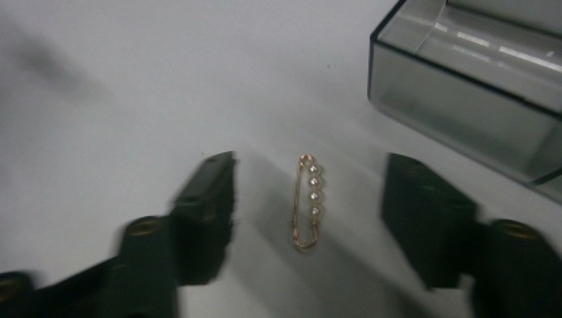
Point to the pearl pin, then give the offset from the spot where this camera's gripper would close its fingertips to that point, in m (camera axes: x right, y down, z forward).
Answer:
[308,202], offset (0.002, 0.011, 0.005)

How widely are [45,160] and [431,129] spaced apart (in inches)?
7.57

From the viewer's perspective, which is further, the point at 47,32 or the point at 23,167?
the point at 47,32

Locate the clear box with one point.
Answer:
[477,86]

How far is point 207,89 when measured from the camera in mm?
151

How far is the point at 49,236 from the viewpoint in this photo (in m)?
0.138

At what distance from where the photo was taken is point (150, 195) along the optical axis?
0.135 m

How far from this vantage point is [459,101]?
8.4cm

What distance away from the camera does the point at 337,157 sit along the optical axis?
0.401ft

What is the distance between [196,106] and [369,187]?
0.093 metres

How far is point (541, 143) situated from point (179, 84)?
0.153 meters

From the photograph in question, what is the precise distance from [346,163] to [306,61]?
0.058 m

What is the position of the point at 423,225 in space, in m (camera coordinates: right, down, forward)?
(0.035, 0.017, 0.071)

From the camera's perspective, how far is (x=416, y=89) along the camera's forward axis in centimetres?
9.1

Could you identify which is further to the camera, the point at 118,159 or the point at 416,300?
the point at 118,159

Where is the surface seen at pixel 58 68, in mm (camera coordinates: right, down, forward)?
(-142, -58, 183)

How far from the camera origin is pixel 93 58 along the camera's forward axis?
0.179m

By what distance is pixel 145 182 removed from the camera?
138mm

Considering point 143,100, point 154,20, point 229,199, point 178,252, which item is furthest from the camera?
point 154,20
